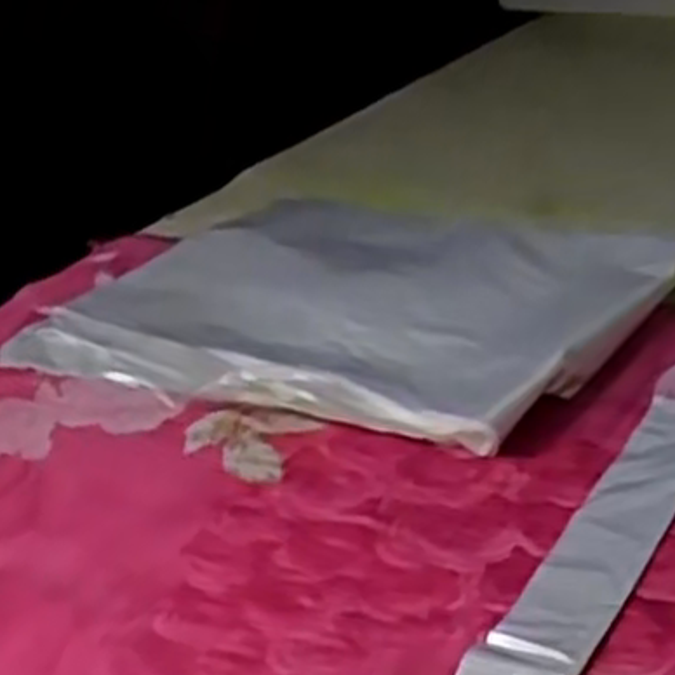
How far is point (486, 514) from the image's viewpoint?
73.7cm

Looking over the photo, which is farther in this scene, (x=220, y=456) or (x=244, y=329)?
(x=244, y=329)

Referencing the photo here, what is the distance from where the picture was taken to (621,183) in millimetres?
1609

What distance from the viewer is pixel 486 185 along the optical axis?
4.890ft

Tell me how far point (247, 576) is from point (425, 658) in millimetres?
127

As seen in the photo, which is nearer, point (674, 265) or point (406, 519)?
point (406, 519)

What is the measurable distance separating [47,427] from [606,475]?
1.264ft

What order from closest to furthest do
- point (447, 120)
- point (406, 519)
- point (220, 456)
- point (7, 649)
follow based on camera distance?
point (7, 649) < point (406, 519) < point (220, 456) < point (447, 120)

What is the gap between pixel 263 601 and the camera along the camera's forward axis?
2.222ft

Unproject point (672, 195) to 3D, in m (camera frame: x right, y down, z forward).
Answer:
(0.435, -0.181, 1.641)

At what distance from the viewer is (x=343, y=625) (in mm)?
653

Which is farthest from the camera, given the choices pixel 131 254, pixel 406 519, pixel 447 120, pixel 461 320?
pixel 447 120

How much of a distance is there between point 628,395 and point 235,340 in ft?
0.94

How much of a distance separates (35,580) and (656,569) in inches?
13.86

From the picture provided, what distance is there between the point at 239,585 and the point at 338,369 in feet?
0.70

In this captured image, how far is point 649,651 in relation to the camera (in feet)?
2.02

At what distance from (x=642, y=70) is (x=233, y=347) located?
84.1 centimetres

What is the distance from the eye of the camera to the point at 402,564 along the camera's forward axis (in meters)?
0.70

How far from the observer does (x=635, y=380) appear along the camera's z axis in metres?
0.84

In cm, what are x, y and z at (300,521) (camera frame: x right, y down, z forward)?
(-2.3, 11.1, 74.1)

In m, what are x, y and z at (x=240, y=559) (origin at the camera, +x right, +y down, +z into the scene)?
(-0.057, 0.130, 0.715)

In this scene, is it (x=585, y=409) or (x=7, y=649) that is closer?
(x=7, y=649)

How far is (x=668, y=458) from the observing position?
0.76m
